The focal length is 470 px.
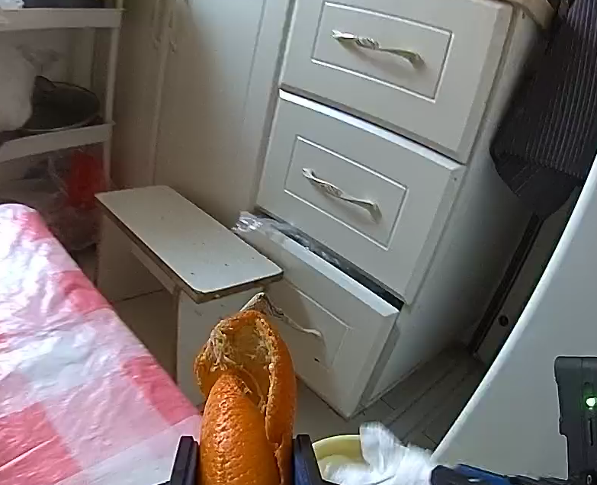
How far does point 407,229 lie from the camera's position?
64.5 centimetres

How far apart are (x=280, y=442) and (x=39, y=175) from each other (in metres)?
1.196

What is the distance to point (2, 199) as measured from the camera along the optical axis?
985mm

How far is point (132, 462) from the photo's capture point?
0.206 meters

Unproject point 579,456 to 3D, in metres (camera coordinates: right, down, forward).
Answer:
(0.135, 0.090, 0.175)

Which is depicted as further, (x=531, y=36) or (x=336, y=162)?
(x=336, y=162)

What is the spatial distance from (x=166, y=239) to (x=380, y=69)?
0.430 m

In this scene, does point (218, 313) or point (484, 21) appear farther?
point (218, 313)

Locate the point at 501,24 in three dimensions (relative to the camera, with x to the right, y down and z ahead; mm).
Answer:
(250, -275, 495)

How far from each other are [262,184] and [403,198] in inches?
10.80

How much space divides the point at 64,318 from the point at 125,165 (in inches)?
34.39

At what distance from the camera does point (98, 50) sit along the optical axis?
3.368 ft

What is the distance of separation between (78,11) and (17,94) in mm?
210

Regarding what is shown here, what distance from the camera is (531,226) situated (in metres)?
1.009

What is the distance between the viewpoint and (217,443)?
0.330 feet

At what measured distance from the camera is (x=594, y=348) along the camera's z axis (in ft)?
1.191

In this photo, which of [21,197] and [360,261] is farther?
[21,197]

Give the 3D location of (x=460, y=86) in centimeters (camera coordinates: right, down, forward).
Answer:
(20.4, -20.0, 54.4)

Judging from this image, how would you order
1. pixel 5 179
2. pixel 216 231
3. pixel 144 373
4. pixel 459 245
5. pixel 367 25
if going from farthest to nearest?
pixel 5 179
pixel 216 231
pixel 459 245
pixel 367 25
pixel 144 373

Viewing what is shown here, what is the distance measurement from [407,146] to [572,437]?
0.488 m

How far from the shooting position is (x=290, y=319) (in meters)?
0.782

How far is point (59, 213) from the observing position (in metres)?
1.019

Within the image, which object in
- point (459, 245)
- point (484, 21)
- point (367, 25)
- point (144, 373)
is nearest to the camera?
point (144, 373)
